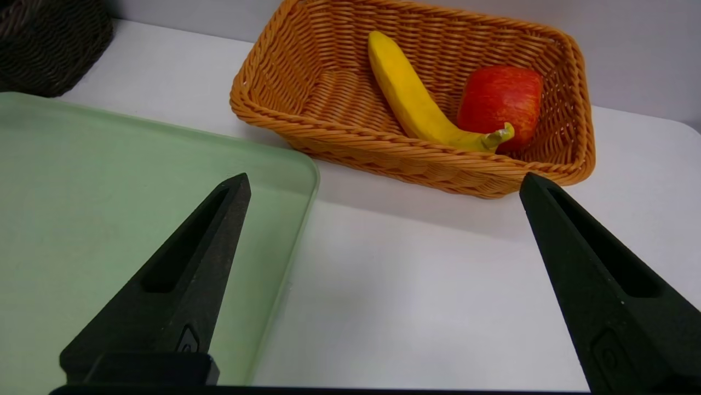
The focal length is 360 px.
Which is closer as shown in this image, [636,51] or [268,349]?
[268,349]

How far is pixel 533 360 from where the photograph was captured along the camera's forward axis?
26.9 centimetres

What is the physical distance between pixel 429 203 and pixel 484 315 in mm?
109

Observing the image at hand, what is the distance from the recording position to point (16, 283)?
28.6cm

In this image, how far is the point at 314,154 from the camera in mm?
353

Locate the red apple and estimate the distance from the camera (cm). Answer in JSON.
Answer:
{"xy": [501, 101], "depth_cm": 29.5}

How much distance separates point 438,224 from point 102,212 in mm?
308

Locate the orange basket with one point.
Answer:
(285, 109)

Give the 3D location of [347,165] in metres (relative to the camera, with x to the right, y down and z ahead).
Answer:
(-0.006, -0.034, 0.352)

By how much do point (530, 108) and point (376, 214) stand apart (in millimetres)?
158

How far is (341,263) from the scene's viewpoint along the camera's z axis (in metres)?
0.306

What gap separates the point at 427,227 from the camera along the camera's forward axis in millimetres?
326

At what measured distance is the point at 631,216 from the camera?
33.9 centimetres

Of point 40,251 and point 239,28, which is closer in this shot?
point 40,251

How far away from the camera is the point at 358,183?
1.145ft

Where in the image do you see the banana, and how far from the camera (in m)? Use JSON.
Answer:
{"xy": [411, 99], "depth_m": 0.346}

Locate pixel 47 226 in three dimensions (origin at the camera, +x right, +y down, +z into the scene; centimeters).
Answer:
(-27.2, 2.4, 31.2)

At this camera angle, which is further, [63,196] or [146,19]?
[146,19]

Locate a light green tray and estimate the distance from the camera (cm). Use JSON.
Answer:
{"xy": [82, 192], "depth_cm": 33.1}

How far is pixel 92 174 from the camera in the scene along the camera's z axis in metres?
0.342

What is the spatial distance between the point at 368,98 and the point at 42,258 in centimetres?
33.9
